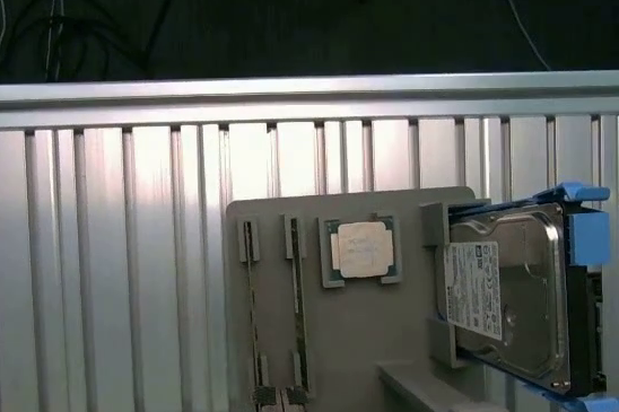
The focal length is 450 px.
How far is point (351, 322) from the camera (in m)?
0.364
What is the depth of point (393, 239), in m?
0.354
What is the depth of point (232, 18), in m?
1.167
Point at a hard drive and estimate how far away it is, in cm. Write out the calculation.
Location: (522, 304)
Opposite edges: (516, 207), (528, 380)
Apparent size = √((528 − 516)² + (380 − 207)²) = 173 px
Actual size ≈ 10.0 cm
Distance = focal length × actual size ÷ apparent size = 450 × 10.0 ÷ 173 = 26.0 cm
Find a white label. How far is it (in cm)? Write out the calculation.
Location: (469, 261)
Opposite edges: (470, 243), (474, 331)
Apparent size = √((474 − 470)² + (331 − 243)²) = 88 px
Actual size ≈ 6.1 cm
Distance = focal length × actual size ÷ apparent size = 450 × 6.1 ÷ 88 = 31.2 cm
